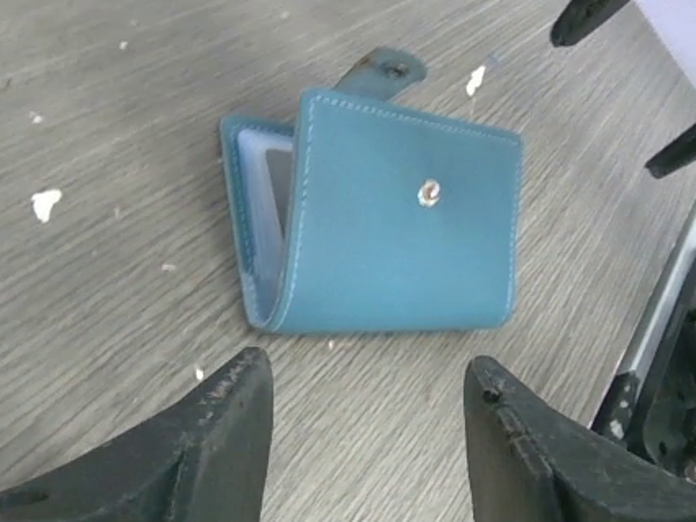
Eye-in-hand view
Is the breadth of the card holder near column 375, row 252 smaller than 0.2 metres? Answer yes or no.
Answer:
yes
